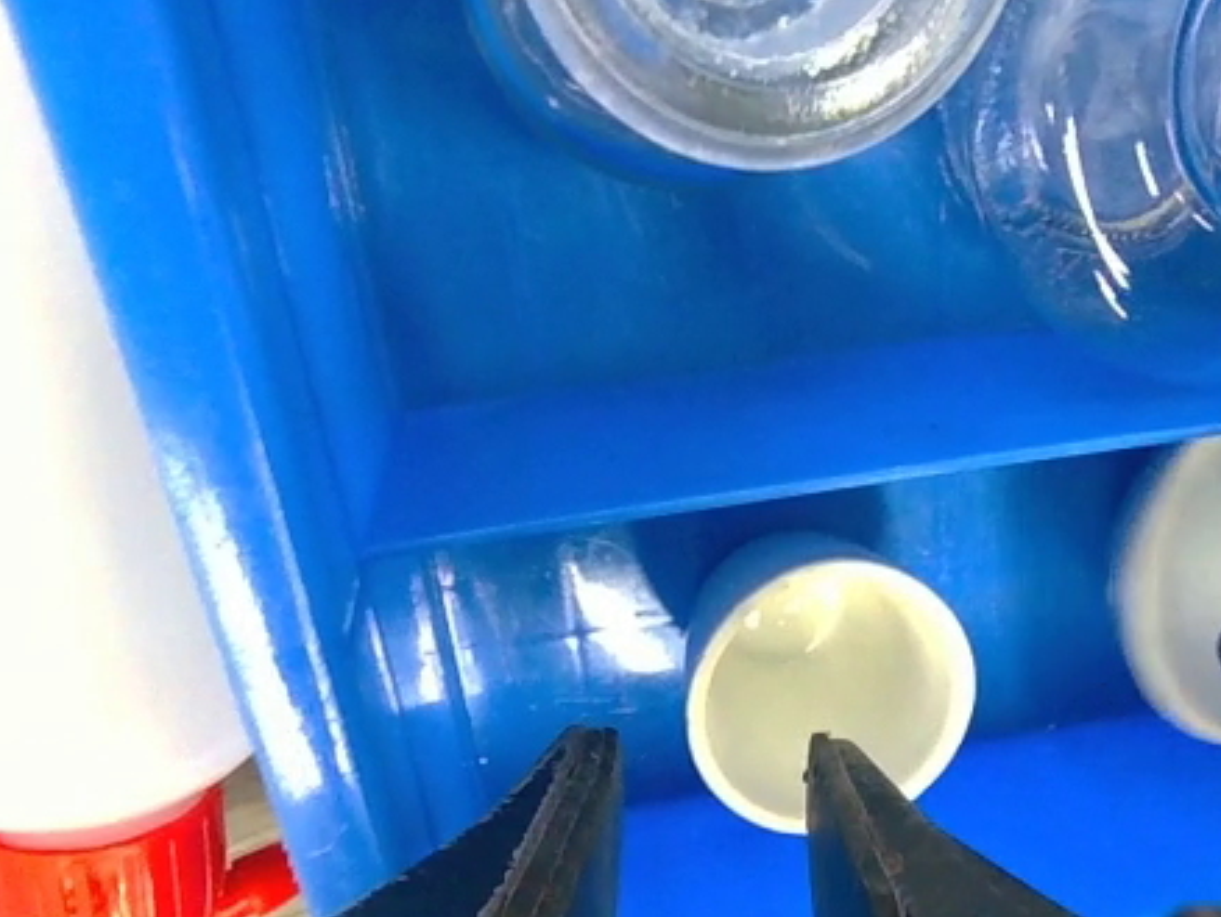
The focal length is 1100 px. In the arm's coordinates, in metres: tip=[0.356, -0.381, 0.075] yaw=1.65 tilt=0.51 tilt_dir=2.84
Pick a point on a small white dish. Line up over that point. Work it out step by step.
Small white dish: pixel (832, 698)
Where the gripper would land: (693, 704)
Gap right in the picture ≈ 0.023 m
Gap up in the picture ≈ -0.005 m
Picture right, in the arm's axes = (cos(yaw), sin(yaw)) = (cos(1.65), sin(1.65)) = (-0.079, 0.997)
Picture up, in the arm's axes = (-sin(yaw), cos(yaw)) = (-0.997, -0.079)
Move = gap right · picture right + gap up · picture up = 0.023 · (-0.079, 0.997) + (-0.005) · (-0.997, -0.079) = (0.003, 0.023) m
New position = tip + move = (0.356, -0.381) + (0.003, 0.023) = (0.359, -0.358) m
Length of the move = √(0.003² + 0.023²) = 0.023 m
Lined up to begin with (within 0.02 m)? 0.023 ≥ 0.02, so no
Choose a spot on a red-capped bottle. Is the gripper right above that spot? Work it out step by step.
Red-capped bottle: pixel (9, 444)
Where the gripper would land: (693, 704)
Gap right in the picture ≈ -0.078 m
Gap up in the picture ≈ 0.046 m
Picture right, in the arm's axes = (cos(yaw), sin(yaw)) = (cos(1.65), sin(1.65)) = (-0.079, 0.997)
Picture up, in the arm's axes = (-sin(yaw), cos(yaw)) = (-0.997, -0.079)
Move = gap right · picture right + gap up · picture up = -0.078 · (-0.079, 0.997) + 0.046 · (-0.997, -0.079) = (-0.040, -0.081) m
New position = tip + move = (0.356, -0.381) + (-0.040, -0.081) = (0.316, -0.462) m
Length of the move = √((-0.040)² + (-0.081)²) = 0.090 m
Lined up (within 0.02 m)? 0.090 ≥ 0.02, so no
